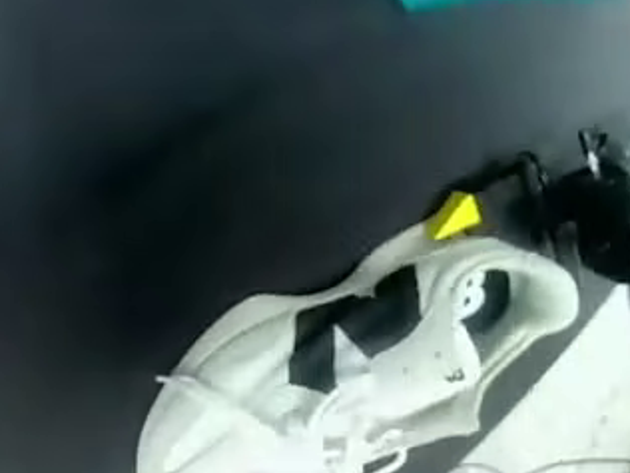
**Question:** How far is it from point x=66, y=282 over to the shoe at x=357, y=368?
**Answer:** Estimated: 16.8 centimetres.

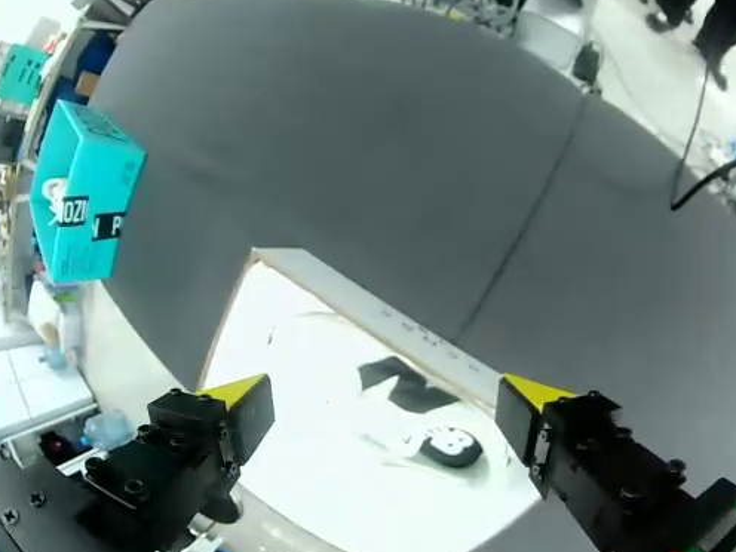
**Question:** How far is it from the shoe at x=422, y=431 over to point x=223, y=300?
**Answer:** Estimated: 32.1 centimetres.

